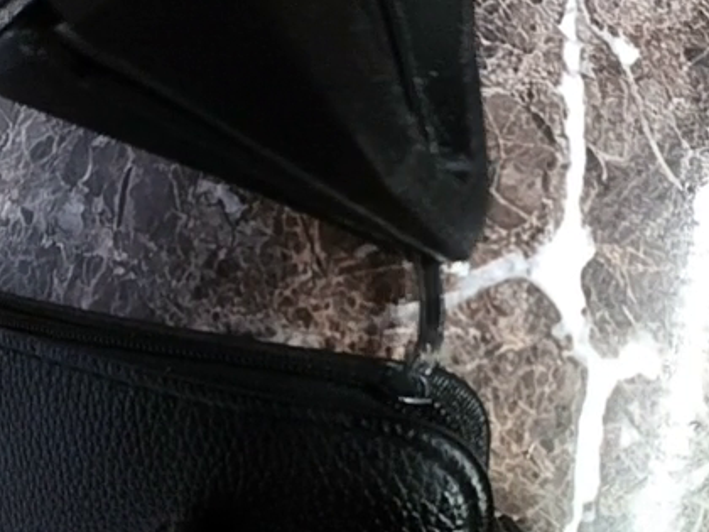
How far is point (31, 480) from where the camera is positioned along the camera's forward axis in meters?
0.11

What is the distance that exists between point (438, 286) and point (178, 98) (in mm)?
82

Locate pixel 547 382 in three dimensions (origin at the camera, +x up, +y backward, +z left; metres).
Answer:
(-0.025, -0.120, -0.042)

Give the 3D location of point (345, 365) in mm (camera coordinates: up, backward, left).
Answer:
(-19, -110, 2)

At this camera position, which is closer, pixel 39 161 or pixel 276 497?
pixel 276 497

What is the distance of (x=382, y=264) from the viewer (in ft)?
0.43

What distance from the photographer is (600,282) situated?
12.1cm

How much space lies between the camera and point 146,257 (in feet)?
0.48

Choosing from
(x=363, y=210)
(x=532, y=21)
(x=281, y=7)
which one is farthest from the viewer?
(x=532, y=21)

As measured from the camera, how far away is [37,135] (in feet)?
0.54

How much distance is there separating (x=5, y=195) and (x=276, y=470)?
133 millimetres

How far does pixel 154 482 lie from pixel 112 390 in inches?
0.78

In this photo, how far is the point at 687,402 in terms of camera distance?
0.11m

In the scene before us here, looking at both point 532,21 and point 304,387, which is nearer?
point 304,387

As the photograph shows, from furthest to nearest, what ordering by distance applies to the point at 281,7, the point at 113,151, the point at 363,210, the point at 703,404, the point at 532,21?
the point at 113,151, the point at 532,21, the point at 703,404, the point at 363,210, the point at 281,7

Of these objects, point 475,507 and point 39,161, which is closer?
point 475,507

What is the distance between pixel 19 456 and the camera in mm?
108

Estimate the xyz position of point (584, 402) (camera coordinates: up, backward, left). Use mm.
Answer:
(-30, -117, -50)

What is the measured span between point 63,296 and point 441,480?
0.12 m

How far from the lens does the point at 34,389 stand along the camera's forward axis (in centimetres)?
10.9

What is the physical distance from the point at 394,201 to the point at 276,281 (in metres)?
0.07

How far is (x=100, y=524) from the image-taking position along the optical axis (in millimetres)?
103

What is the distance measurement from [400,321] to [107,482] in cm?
7.2
